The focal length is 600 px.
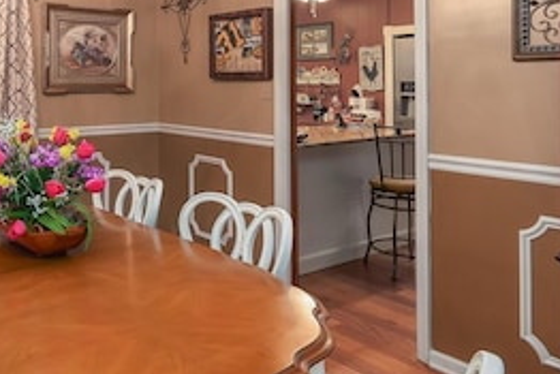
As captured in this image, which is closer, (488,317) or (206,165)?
(488,317)

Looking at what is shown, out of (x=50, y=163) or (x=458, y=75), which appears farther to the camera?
(x=458, y=75)

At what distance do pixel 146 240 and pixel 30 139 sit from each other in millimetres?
570

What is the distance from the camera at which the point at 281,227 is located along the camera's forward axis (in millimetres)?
2175

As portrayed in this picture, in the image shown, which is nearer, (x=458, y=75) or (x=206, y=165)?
(x=458, y=75)

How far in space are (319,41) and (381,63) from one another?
0.68 m

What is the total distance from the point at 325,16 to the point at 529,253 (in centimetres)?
443

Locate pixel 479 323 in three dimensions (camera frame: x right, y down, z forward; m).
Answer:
(0.82, 0.58, 3.09)

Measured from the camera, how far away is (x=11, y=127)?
6.49 ft

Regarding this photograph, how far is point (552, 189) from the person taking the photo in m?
2.79

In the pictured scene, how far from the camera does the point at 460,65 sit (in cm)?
297

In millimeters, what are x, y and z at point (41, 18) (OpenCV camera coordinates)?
(-1616, -1152, 3769)

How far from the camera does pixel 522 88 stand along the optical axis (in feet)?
9.20

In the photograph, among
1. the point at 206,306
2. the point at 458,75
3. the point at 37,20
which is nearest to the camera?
the point at 206,306

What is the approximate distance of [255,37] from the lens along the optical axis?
3803 millimetres

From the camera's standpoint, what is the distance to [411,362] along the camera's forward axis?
3.28 meters

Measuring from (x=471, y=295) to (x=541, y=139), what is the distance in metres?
0.78

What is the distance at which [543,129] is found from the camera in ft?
9.08

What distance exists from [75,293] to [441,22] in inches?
85.2

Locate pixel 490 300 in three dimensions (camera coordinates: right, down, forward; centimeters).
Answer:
(86, 47, 304)

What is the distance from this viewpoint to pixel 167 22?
4.41m

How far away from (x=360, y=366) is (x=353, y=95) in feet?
13.2

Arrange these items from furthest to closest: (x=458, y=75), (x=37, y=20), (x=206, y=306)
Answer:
(x=37, y=20)
(x=458, y=75)
(x=206, y=306)
